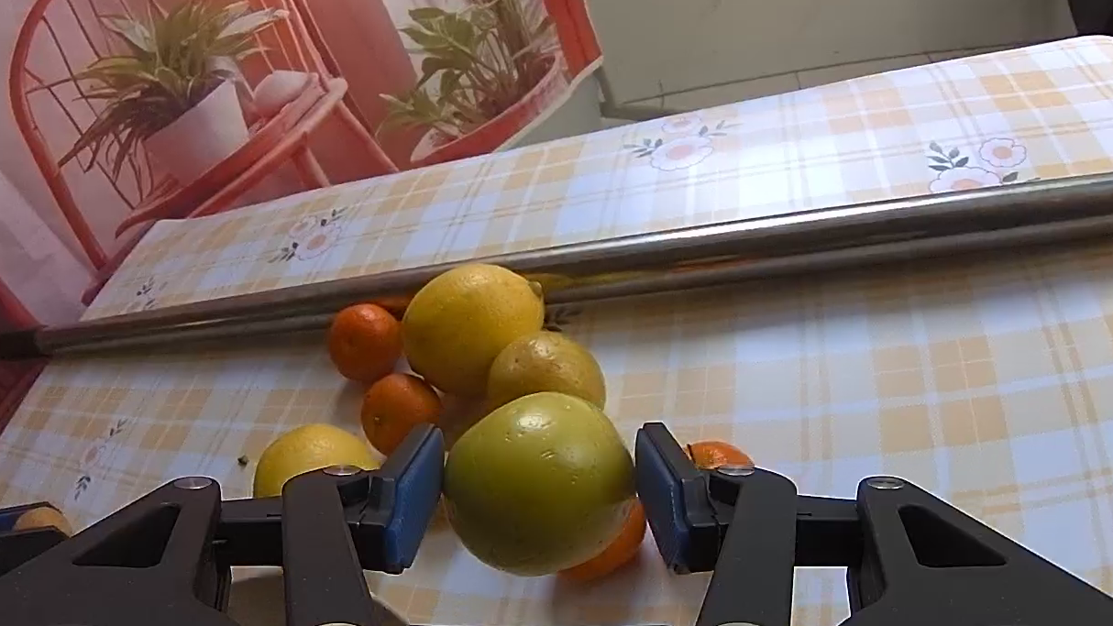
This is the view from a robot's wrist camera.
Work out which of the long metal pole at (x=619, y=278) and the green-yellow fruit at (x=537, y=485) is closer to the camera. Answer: Pretty sure it's the green-yellow fruit.
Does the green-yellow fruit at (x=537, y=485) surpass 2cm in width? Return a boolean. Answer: true
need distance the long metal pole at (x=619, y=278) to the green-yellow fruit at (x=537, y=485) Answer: That's roughly 193mm.
